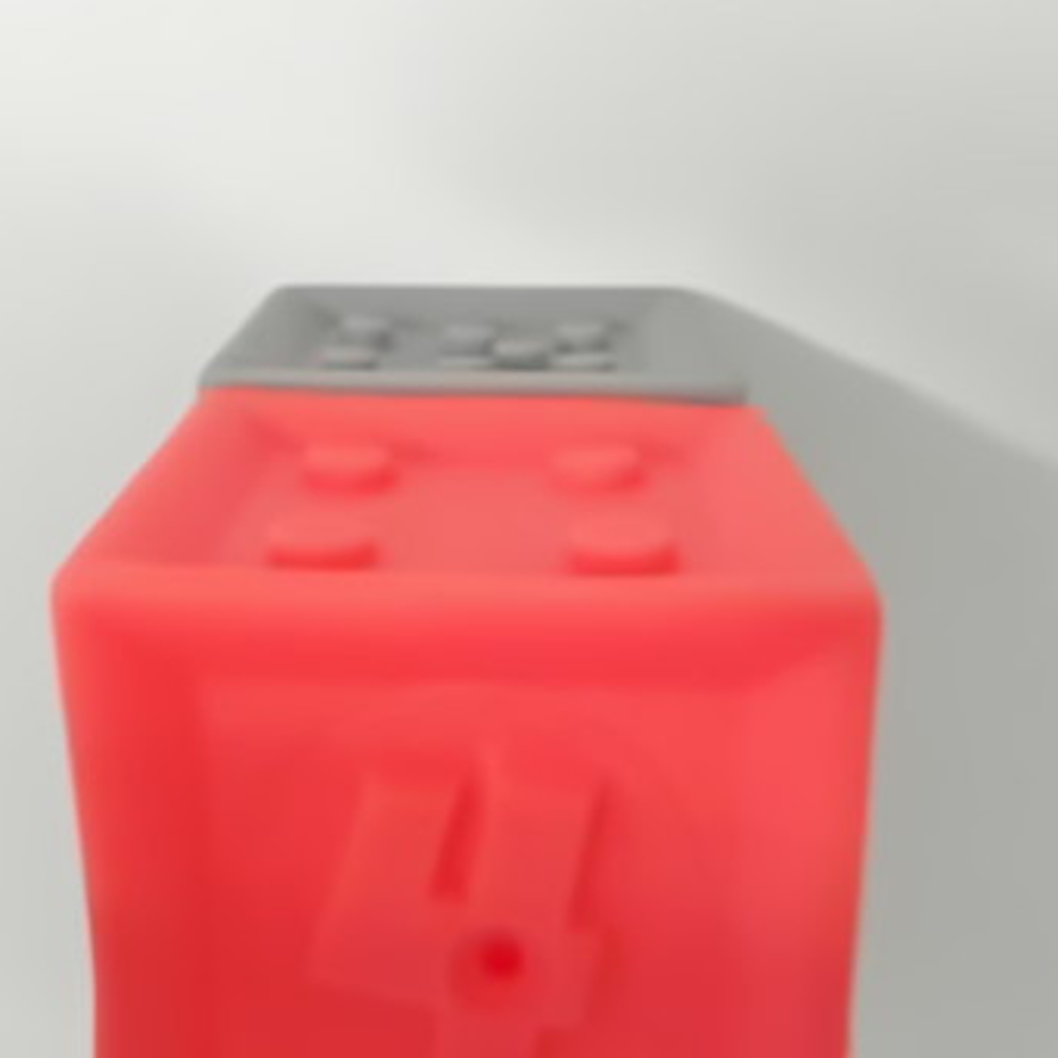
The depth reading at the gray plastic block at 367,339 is 7.1 inches.
